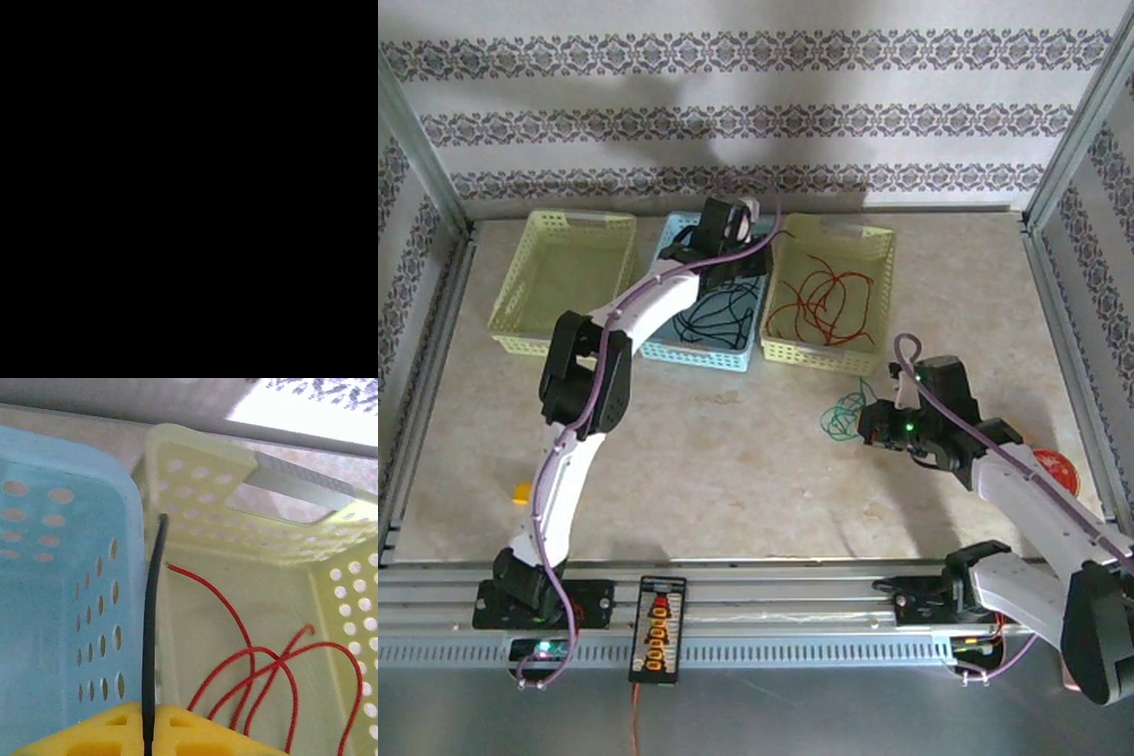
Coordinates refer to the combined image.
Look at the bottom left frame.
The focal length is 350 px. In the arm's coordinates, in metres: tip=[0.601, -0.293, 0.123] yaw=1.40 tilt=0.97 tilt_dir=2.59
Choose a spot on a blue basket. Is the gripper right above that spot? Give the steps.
Blue basket: pixel (1, 601)
Going straight down, the gripper lands at: (55, 732)
Offset right in the picture ≈ -0.036 m
Offset up in the picture ≈ 0.060 m
Picture right, in the arm's axes = (cos(yaw), sin(yaw)) = (cos(1.40), sin(1.40)) = (0.170, 0.985)
Picture up, in the arm's axes = (-sin(yaw), cos(yaw)) = (-0.985, 0.170)
Move = offset right × picture right + offset up × picture up = -0.036 × (0.170, 0.985) + 0.060 × (-0.985, 0.170) = (-0.065, -0.025) m
New position = tip + move = (0.601, -0.293) + (-0.065, -0.025) = (0.536, -0.318) m
Length of the move = √((-0.065)² + (-0.025)²) = 0.070 m
Lined up (within 0.02 m)? 0.070 ≥ 0.02, so no
